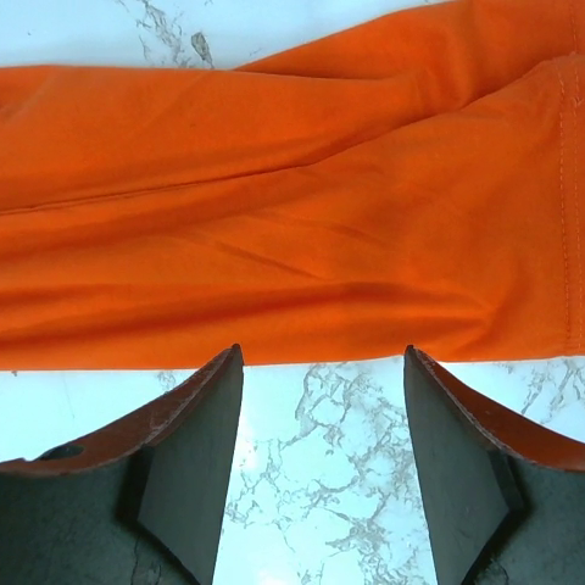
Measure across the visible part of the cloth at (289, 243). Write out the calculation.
Real size ≈ 15.0 cm
Edges: (285, 52), (293, 363)
Size in the image = sqrt((293 - 285)^2 + (363 - 52)^2) = 311 px
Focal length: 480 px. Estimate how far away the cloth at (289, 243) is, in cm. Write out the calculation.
Distance = focal length * real size / size in the image = 480 * 15.0 / 311 = 23.2 cm
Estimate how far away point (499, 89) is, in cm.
21.5
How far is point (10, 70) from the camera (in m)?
0.231
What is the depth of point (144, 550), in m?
0.071
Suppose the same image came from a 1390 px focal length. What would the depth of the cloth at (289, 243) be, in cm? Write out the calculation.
Distance = focal length * real size / size in the image = 1390 * 15.0 / 311 = 67.0 cm
